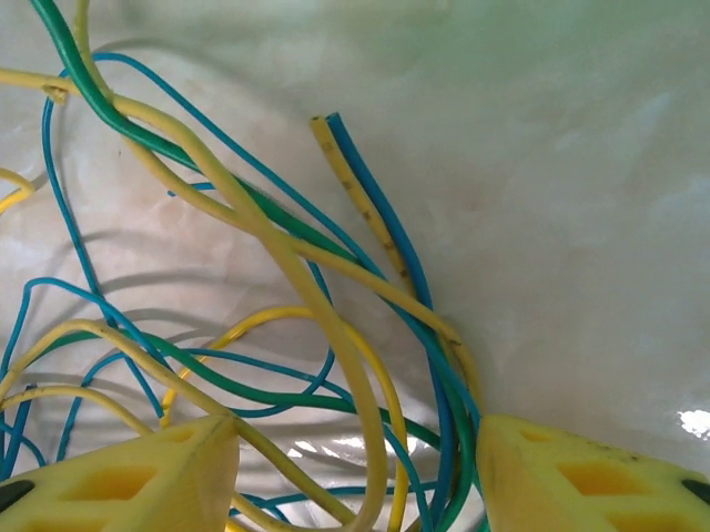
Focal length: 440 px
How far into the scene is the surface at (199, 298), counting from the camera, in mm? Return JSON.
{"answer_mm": 121}

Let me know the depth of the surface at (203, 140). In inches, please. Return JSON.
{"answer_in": 4.5}

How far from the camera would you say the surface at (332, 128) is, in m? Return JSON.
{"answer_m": 0.102}

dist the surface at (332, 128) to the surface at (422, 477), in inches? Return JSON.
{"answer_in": 3.5}

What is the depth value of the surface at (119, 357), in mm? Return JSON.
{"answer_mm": 134}

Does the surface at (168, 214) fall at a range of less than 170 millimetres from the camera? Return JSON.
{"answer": true}

